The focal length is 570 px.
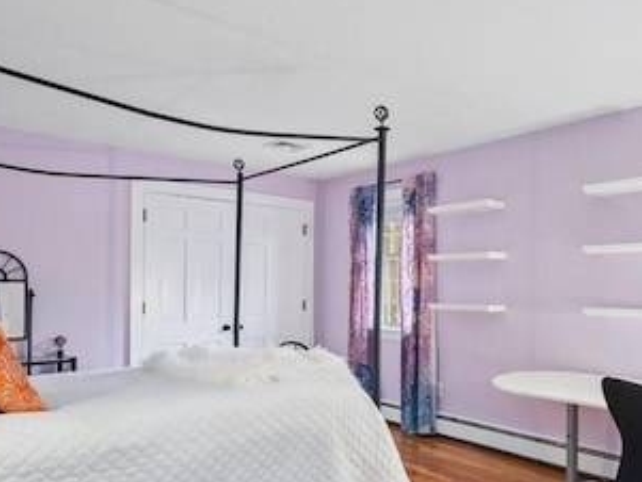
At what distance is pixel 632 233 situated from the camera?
3.38 metres

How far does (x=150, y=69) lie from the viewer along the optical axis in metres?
3.33

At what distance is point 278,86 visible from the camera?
3476mm

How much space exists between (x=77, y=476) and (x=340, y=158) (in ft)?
12.0

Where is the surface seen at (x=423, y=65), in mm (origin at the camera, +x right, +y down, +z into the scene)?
(548, -888, 3014)

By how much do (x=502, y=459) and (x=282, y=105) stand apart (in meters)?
2.86

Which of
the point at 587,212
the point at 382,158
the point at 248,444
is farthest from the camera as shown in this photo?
the point at 587,212

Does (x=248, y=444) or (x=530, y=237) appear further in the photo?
(x=530, y=237)

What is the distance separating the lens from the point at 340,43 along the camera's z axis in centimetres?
284

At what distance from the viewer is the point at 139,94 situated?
12.4ft

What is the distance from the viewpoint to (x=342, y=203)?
5816mm

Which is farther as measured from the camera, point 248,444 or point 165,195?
point 165,195

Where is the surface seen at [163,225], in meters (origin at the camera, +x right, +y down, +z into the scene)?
(-1.27, -0.10, 5.13)

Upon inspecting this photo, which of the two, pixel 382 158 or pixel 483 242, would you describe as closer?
pixel 382 158

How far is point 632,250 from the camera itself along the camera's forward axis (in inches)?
127

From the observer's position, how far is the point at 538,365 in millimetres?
3855

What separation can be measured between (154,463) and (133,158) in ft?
11.3

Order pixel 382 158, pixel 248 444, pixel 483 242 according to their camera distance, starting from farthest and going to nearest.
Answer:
pixel 483 242
pixel 382 158
pixel 248 444

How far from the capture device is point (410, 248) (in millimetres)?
4845

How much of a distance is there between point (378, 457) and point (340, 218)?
11.4 ft

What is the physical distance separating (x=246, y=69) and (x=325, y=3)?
887 mm

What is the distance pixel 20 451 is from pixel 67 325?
9.64 feet

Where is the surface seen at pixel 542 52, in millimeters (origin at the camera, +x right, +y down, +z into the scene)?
(1087, -905, 2755)
